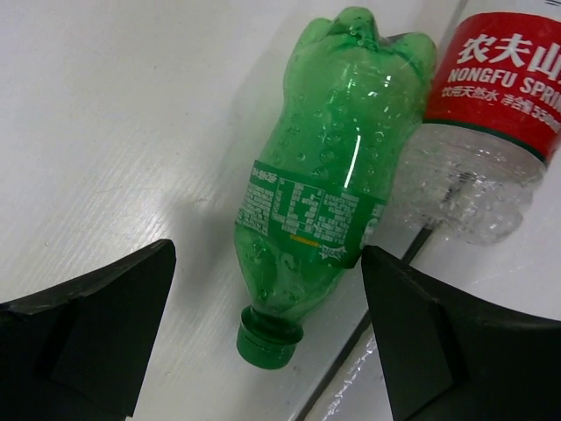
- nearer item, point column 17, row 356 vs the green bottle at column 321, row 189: point column 17, row 356
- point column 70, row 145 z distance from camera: 17.2 centimetres
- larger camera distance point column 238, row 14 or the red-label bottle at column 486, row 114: point column 238, row 14
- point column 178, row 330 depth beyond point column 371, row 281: 4.6 centimetres
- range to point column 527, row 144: 13.2 centimetres
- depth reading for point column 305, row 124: 13.6 centimetres
